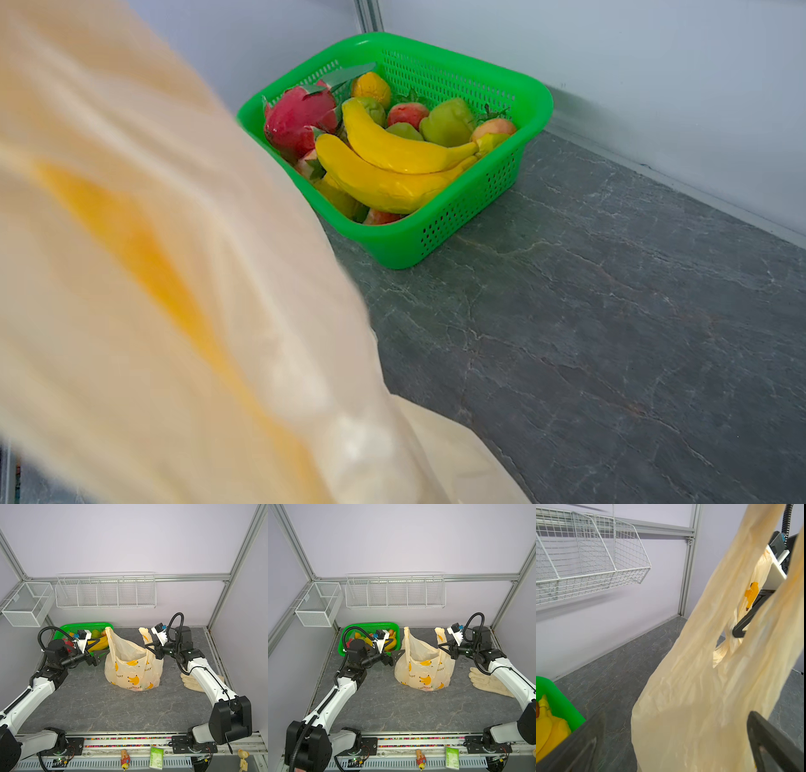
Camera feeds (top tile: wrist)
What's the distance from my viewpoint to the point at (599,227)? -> 46.7 centimeters
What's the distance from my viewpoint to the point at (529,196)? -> 51.1 centimeters
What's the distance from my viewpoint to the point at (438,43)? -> 69.1 centimeters
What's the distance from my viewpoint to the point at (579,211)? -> 48.4 centimeters
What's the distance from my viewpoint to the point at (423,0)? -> 66.5 centimeters
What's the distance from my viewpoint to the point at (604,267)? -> 43.7 centimeters
